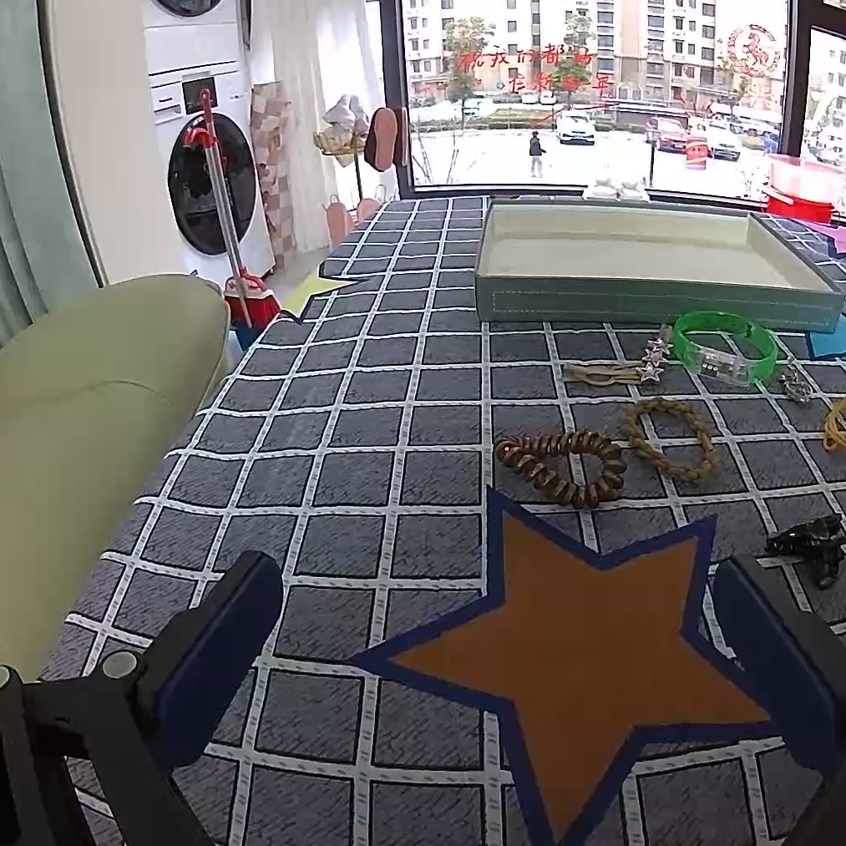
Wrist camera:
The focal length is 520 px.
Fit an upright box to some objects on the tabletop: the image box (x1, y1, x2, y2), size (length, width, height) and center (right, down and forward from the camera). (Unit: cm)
brown braided bracelet: [494, 431, 626, 509], [5.6, 3.7, 1.9], [6.4, 2.0, 22.7] cm

